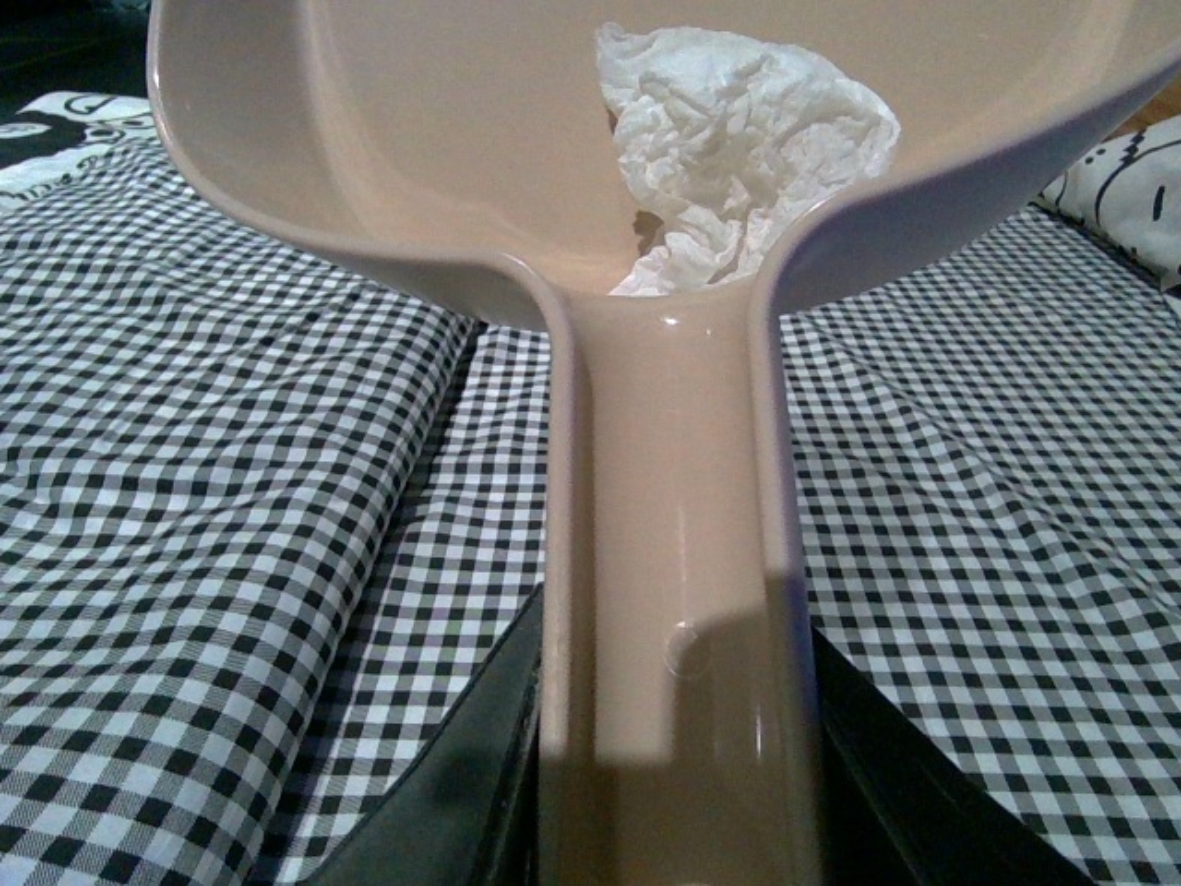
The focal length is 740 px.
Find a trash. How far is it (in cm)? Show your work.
Pixel: (739, 150)
Endpoints: (619, 161), (895, 143)
Span in the image = sqrt((895 - 619)^2 + (161 - 143)^2) = 277 px
Physical span ≈ 5.5 cm
Depth = focal length * physical span / span in the image = 740 * 5.5 / 277 = 14.7 cm
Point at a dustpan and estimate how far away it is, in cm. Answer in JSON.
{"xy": [464, 150], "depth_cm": 19.0}
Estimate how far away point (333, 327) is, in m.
0.608
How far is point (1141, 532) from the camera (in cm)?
52.7
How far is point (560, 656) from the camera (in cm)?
7.5
